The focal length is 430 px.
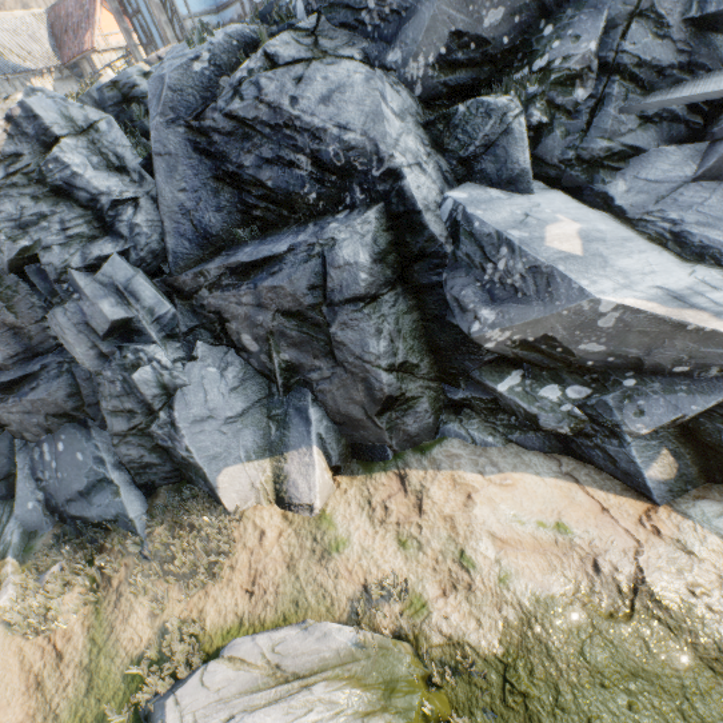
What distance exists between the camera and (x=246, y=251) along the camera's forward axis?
7.88 m

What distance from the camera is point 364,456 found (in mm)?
8771

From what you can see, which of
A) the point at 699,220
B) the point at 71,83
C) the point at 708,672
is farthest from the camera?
the point at 71,83

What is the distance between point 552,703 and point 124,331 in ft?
30.1

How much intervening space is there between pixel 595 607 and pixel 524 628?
3.72ft

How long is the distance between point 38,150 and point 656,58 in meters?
11.6

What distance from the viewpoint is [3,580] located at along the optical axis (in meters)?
8.41

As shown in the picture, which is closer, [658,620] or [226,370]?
[658,620]

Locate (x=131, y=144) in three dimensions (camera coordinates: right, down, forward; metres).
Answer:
(-4.81, -4.53, 8.64)

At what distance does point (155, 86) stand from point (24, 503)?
9353 millimetres

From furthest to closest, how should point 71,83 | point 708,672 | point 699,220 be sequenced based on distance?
point 71,83 → point 699,220 → point 708,672

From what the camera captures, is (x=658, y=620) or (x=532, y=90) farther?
(x=532, y=90)

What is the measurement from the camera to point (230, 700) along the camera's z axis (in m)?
6.19

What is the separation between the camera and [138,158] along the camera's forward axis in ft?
28.2

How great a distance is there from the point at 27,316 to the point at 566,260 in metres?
10.1

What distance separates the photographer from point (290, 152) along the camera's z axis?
7.53 meters

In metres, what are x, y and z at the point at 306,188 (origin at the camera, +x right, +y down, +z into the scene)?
(-1.02, -3.18, 7.69)

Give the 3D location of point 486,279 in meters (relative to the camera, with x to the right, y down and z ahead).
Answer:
(2.13, -1.41, 7.29)

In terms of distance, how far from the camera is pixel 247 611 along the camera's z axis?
7286mm

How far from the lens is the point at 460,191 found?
7470mm

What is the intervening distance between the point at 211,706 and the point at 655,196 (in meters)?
11.1

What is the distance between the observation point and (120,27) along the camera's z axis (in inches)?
559

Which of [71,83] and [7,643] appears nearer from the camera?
[7,643]
